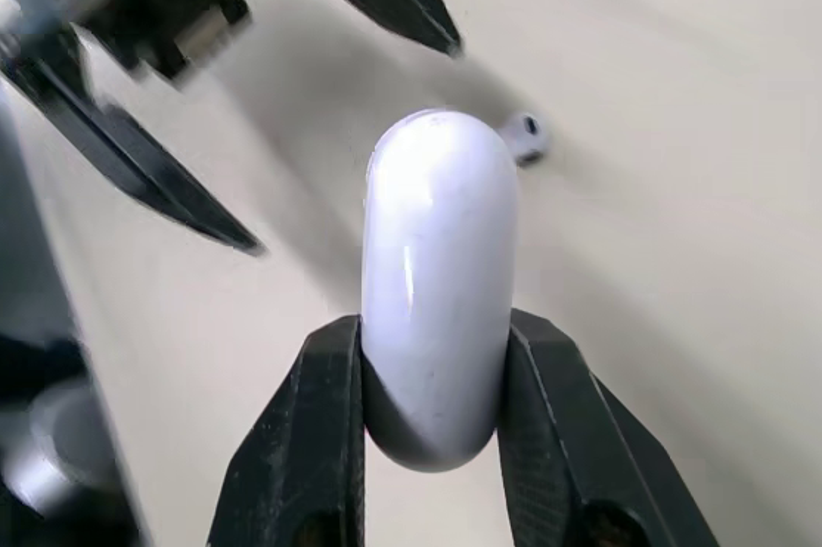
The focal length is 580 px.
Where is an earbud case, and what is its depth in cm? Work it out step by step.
Pixel: (436, 255)
Edge pixels: (426, 470), (447, 112)
Size in the image = √((447 − 426)² + (470 − 112)²) = 359 px
Physical size ≈ 4.9 cm
Distance = focal length × physical size ÷ size in the image = 580 × 4.9 ÷ 359 = 7.9 cm
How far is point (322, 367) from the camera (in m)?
0.074
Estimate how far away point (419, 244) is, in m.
0.074
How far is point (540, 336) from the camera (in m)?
0.079
